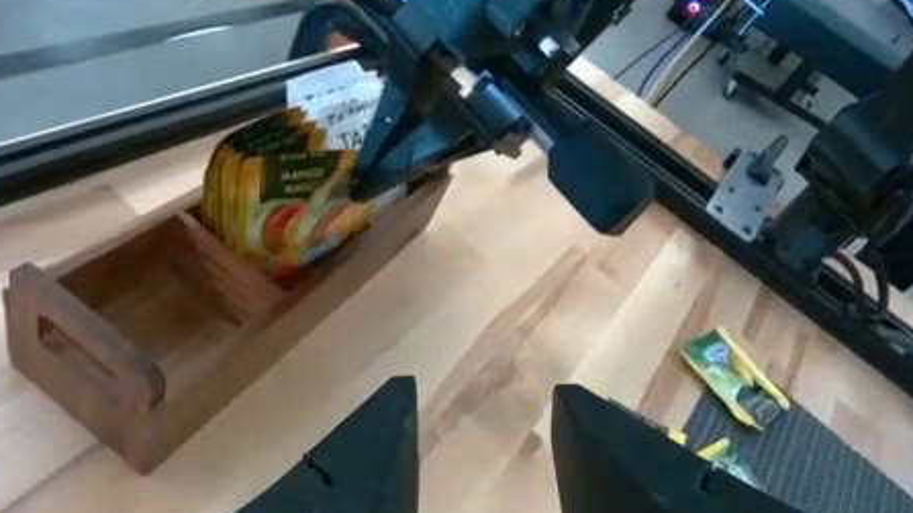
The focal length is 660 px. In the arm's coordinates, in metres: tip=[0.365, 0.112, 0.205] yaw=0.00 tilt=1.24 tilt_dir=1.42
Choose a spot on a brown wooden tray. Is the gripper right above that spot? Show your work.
Brown wooden tray: pixel (84, 330)
Spot straight below the gripper: below the image
Error right in the image ≈ -0.091 m
Error up in the image ≈ 0.097 m
Image right, in the arm's axes = (cos(yaw), sin(yaw)) = (cos(0.00), sin(0.00)) = (1.000, 0.000)
Image up, in the arm's axes = (-sin(yaw), cos(yaw)) = (0.000, 1.000)
Move = error right · image right + error up · image up = -0.091 · (1.000, 0.000) + 0.097 · (0.000, 1.000) = (-0.091, 0.097) m
New position = tip + move = (0.365, 0.112) + (-0.091, 0.097) = (0.274, 0.209) m
Distance to move = √((-0.091)² + 0.097²) = 0.133 m
Lined up (within 0.02 m)? 0.133 ≥ 0.02, so no
